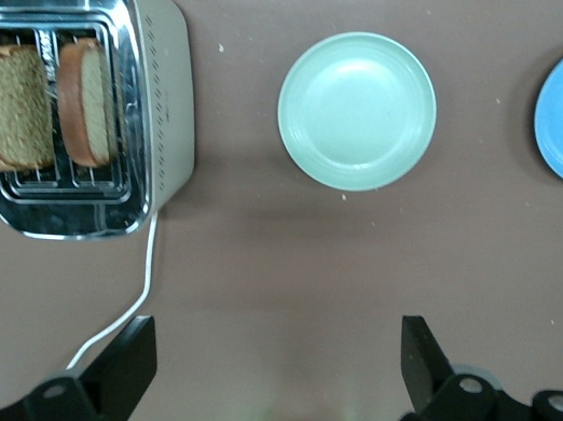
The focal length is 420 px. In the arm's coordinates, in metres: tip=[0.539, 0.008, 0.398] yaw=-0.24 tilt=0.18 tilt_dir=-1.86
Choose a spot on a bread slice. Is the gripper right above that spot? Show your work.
Bread slice: at (2, 81)
Spot straight below the gripper: (300, 135)
Offset right in the image ≈ -0.238 m
Offset up in the image ≈ 0.087 m
Image right, in the arm's axes = (cos(yaw), sin(yaw)) = (cos(-0.24), sin(-0.24)) = (0.971, -0.238)
Image up, in the arm's axes = (-sin(yaw), cos(yaw)) = (0.238, 0.971)
Move = offset right × image right + offset up × image up = -0.238 × (0.971, -0.238) + 0.087 × (0.238, 0.971) = (-0.210, 0.141) m
Target = tip + move = (0.539, 0.008) + (-0.210, 0.141) = (0.329, 0.149) m
Length of the move = √((-0.210)² + 0.141²) = 0.253 m
Lined up (within 0.02 m)? 0.253 ≥ 0.02, so no
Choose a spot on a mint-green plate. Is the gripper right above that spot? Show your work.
Mint-green plate: at (357, 98)
Spot straight below the gripper: (300, 135)
Offset right in the image ≈ 0.074 m
Offset up in the image ≈ 0.045 m
Image right, in the arm's axes = (cos(yaw), sin(yaw)) = (cos(-0.24), sin(-0.24)) = (0.971, -0.238)
Image up, in the arm's axes = (-sin(yaw), cos(yaw)) = (0.238, 0.971)
Move = offset right × image right + offset up × image up = 0.074 × (0.971, -0.238) + 0.045 × (0.238, 0.971) = (0.083, 0.026) m
Target = tip + move = (0.539, 0.008) + (0.083, 0.026) = (0.622, 0.034) m
Length of the move = √(0.083² + 0.026²) = 0.087 m
Lined up (within 0.02 m)? 0.087 ≥ 0.02, so no
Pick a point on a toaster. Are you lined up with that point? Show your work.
Toaster: at (45, 0)
Spot straight below the gripper: (300, 135)
Offset right in the image ≈ -0.203 m
Offset up in the image ≈ 0.151 m
Image right, in the arm's axes = (cos(yaw), sin(yaw)) = (cos(-0.24), sin(-0.24)) = (0.971, -0.238)
Image up, in the arm's axes = (-sin(yaw), cos(yaw)) = (0.238, 0.971)
Move = offset right × image right + offset up × image up = -0.203 × (0.971, -0.238) + 0.151 × (0.238, 0.971) = (-0.161, 0.195) m
Target = tip + move = (0.539, 0.008) + (-0.161, 0.195) = (0.378, 0.203) m
Length of the move = √((-0.161)² + 0.195²) = 0.253 m
Lined up (within 0.02 m)? 0.253 ≥ 0.02, so no
